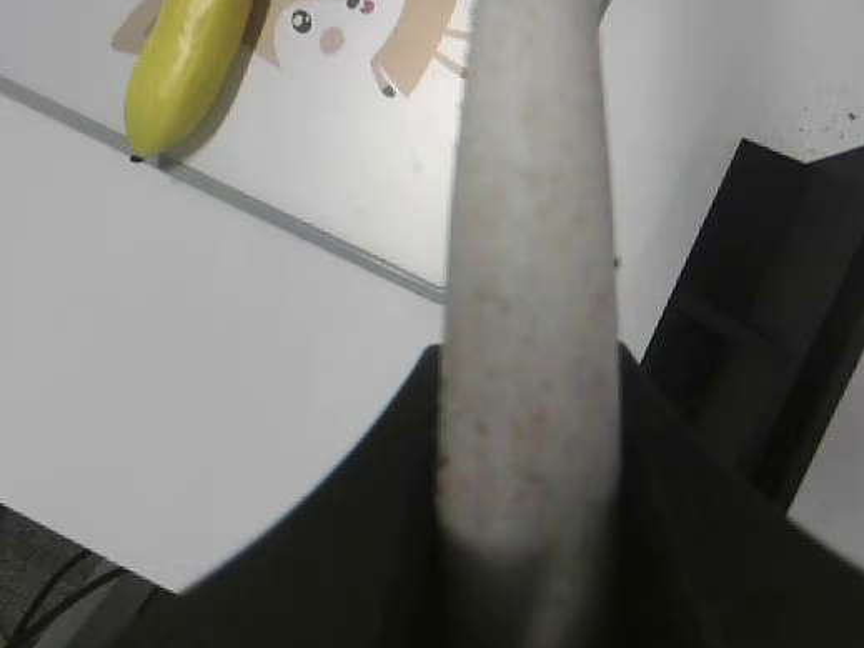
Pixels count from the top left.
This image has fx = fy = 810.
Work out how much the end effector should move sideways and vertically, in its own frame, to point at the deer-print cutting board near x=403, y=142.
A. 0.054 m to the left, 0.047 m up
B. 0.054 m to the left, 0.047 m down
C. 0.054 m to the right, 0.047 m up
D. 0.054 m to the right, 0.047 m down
B. 0.054 m to the left, 0.047 m down
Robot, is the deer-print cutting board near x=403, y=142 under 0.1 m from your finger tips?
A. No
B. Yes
A. No
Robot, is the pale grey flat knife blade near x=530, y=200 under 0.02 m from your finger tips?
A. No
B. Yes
A. No
